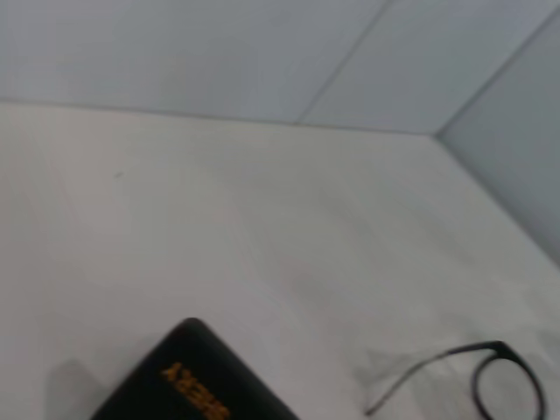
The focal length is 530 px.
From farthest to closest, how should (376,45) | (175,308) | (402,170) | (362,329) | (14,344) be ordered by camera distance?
(402,170) → (376,45) → (362,329) → (175,308) → (14,344)

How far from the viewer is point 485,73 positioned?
0.779 metres

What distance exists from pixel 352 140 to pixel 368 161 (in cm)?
3.6

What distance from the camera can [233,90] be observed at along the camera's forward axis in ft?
1.645

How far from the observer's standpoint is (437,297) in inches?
21.96

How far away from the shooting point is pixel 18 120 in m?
0.394

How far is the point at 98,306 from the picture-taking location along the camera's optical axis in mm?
335

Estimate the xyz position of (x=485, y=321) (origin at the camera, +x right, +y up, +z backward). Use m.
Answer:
(0.228, -0.118, -0.580)

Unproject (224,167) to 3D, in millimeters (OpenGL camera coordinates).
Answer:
(-46, 42, -497)

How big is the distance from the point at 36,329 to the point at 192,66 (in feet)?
0.794

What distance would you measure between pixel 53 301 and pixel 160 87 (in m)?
0.205

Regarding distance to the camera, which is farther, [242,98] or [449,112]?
[449,112]

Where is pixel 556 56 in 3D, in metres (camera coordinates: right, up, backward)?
(0.399, 0.221, -0.762)

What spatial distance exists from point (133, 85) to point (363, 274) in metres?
0.267

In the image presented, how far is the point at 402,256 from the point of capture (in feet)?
1.877

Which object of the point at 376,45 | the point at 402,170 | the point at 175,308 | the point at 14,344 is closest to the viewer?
the point at 14,344

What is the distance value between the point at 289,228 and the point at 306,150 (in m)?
0.151

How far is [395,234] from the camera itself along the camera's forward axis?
59.8 cm

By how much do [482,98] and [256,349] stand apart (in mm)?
620

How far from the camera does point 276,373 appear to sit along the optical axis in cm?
36.7

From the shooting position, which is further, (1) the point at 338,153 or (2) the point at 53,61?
(1) the point at 338,153

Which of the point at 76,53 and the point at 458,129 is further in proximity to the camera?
the point at 458,129

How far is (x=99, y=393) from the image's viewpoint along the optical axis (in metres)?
0.302
